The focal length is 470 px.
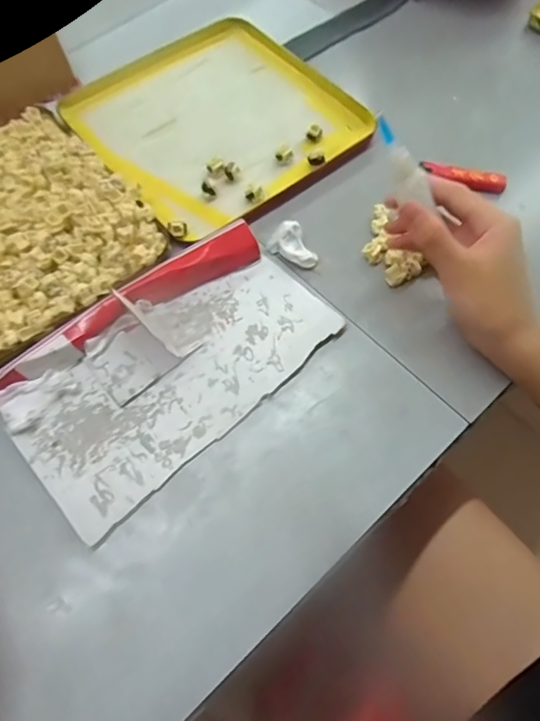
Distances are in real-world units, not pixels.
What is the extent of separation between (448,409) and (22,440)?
303 mm

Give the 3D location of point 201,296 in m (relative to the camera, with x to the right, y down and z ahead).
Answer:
(-0.055, -0.052, 0.384)

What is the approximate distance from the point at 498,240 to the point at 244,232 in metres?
0.190

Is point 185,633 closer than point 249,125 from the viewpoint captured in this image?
Yes

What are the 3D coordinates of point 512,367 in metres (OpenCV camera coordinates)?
(0.172, 0.005, 0.335)

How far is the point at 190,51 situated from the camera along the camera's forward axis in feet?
1.663

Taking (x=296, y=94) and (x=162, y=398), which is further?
(x=296, y=94)

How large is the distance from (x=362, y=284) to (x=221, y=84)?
279 millimetres

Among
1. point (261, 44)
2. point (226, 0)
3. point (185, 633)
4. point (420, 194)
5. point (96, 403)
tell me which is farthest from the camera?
point (226, 0)

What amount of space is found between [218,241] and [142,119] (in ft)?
0.669

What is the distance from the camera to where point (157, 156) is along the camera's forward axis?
47.0 cm

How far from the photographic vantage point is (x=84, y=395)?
0.345 metres

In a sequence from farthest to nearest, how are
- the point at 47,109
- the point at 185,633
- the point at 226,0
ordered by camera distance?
the point at 226,0 > the point at 47,109 > the point at 185,633

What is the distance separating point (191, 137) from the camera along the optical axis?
478mm

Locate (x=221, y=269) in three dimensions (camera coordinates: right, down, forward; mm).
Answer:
(-39, -73, 381)

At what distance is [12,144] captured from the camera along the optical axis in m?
0.442

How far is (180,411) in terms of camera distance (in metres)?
0.339

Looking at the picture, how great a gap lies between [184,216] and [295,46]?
1.070 ft

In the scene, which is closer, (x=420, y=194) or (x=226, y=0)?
(x=420, y=194)

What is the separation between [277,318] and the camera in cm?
37.2

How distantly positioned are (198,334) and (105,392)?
8.1cm

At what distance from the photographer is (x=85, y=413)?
340 mm

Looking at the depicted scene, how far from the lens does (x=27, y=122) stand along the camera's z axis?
17.79 inches
